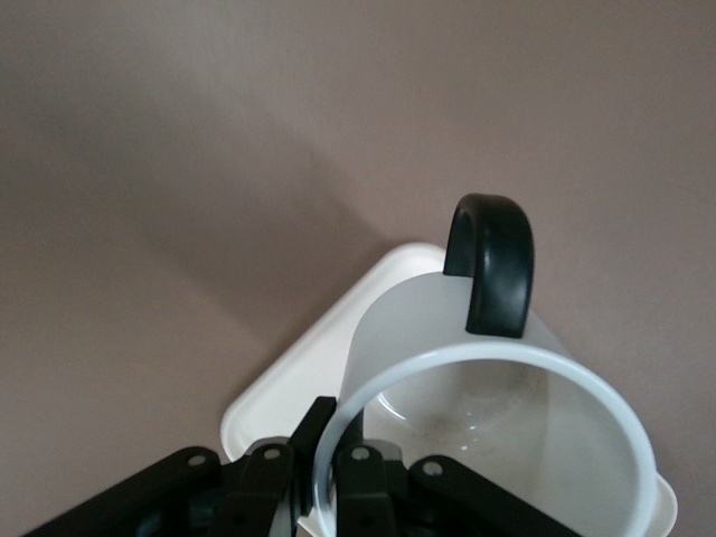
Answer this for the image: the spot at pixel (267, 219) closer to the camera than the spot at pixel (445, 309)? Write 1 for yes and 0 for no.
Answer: 0
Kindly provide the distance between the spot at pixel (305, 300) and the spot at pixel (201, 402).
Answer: 11.2 cm
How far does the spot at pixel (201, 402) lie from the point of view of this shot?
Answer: 32.6 cm
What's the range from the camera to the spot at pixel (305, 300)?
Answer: 31.7 cm
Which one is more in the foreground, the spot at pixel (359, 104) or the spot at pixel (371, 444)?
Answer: the spot at pixel (371, 444)
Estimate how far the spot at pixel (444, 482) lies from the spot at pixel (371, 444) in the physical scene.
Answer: 2.8 cm
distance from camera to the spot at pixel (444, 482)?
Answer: 10.4 cm
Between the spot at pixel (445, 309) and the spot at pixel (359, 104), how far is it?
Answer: 21.1 cm
